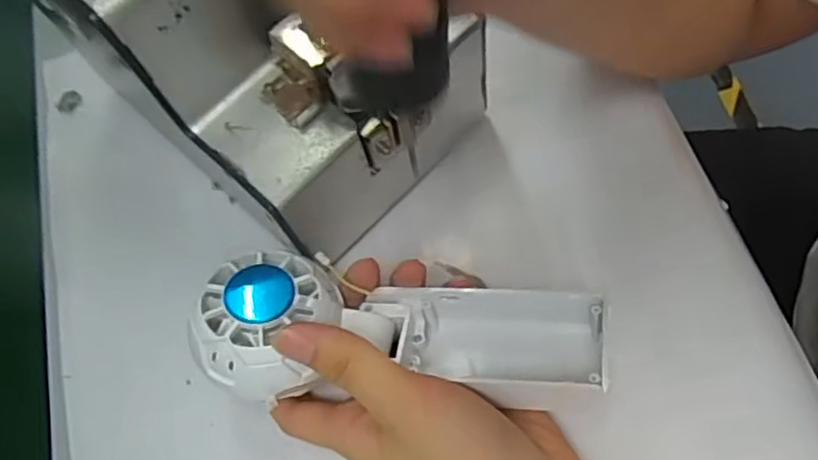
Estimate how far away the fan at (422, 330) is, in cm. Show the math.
Edge pixels: (188, 325), (604, 333)
Actual span ~ 17.0 cm
Span in pixels = sqrt((604 - 188)**2 + (333 - 325)**2) = 416 px
Focal length ~ 680 px
Depth = focal length * actual span / span in pixels = 680 * 17.0 / 416 = 27.8 cm
